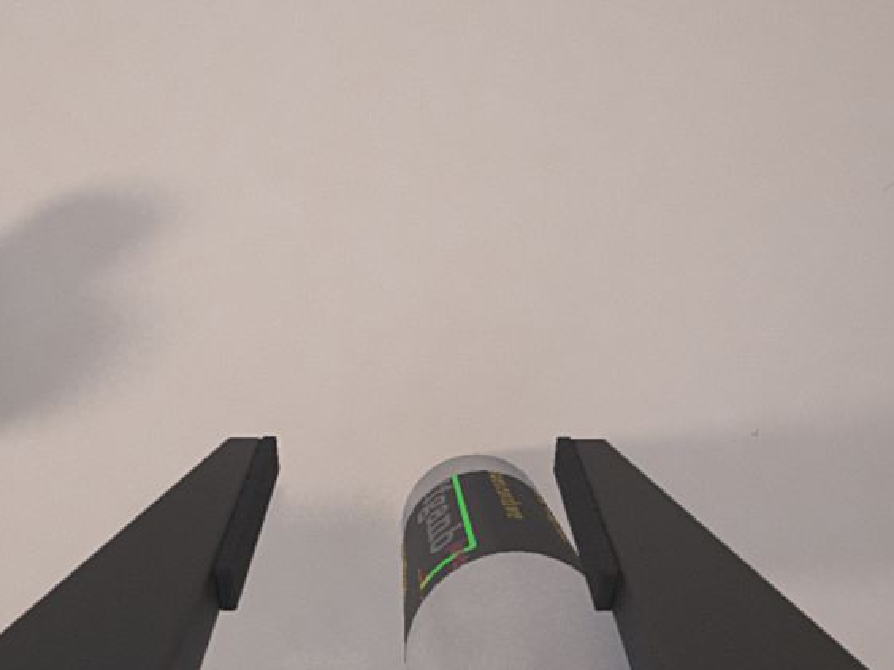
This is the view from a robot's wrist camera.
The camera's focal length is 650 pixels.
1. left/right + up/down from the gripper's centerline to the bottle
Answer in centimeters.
1.4 centimetres right; 2.8 centimetres down
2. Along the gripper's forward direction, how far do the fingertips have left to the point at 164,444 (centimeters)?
About 6.7 centimetres
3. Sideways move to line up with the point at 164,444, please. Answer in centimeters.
7.3 centimetres left
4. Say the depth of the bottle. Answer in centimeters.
About 11.7 centimetres
